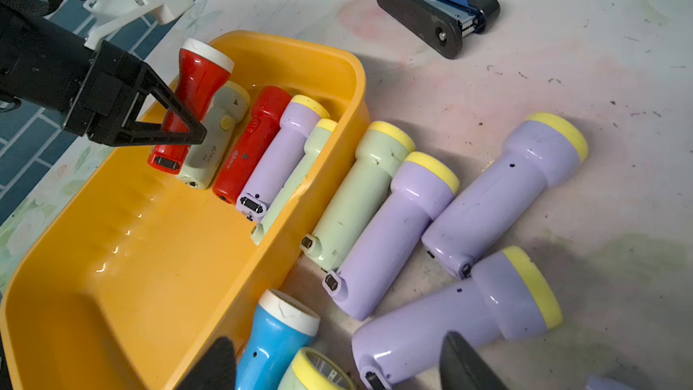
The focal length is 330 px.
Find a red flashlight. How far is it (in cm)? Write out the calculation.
Position in the image: (273, 100)
Endpoints: (223, 201), (280, 88)
Size in the image = √((280 - 223)² + (201 - 88)²) = 127 px
Actual size ≈ 12.3 cm
Depth = focal length × actual size / size in the image = 330 × 12.3 / 127 = 32.0 cm
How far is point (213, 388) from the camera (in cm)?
7.8
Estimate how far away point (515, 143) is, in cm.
23.2
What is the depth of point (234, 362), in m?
0.095
